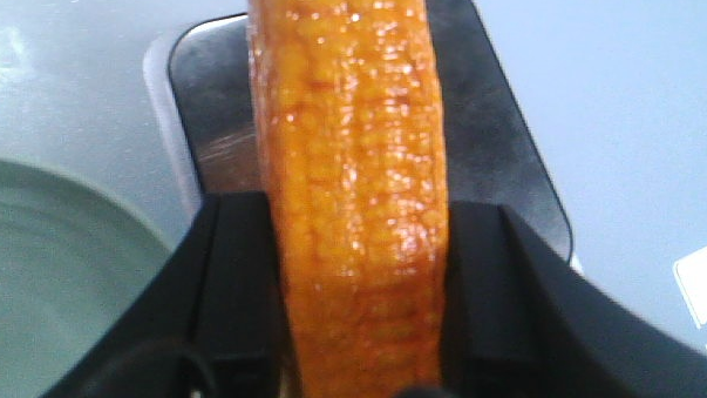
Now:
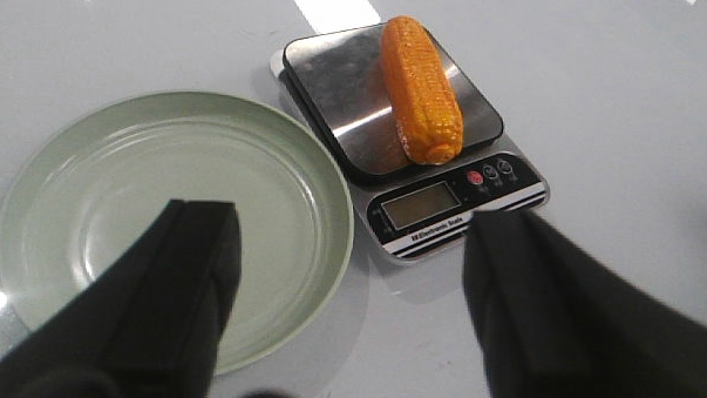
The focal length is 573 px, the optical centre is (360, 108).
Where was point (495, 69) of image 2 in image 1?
[573, 64]
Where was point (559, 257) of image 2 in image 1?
on the gripper
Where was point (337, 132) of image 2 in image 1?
hidden
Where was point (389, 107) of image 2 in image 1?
hidden
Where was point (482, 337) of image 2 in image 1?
on the gripper
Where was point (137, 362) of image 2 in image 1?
on the gripper
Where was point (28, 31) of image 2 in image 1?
out of view
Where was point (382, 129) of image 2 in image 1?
hidden
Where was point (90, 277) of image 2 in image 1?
out of view
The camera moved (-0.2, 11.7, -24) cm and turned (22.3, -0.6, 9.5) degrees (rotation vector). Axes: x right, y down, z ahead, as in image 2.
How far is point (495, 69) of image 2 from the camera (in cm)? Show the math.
In image 1: (573, 64)
Lens distortion: small
With the camera's turn undone = (573, 64) rotated by (-22.3, 0.6, -9.5) degrees = (596, 255)
Disparity in y = 255 − 69 = 186 px
Pixels from centre = 255 − 108 = 147 px
Depth = (focal length × move down − pixels from centre × move ahead) / disparity = (573 × 11.7 − 147 × (-24)) / 186 = (6704.1 − (-3528)) / 186 = 10232.1 / 186 = 55.0 cm
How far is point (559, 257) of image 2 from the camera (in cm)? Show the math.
In image 1: it moves with the camera, so can't triangulate
Depth by eye ≈ 9.2 cm
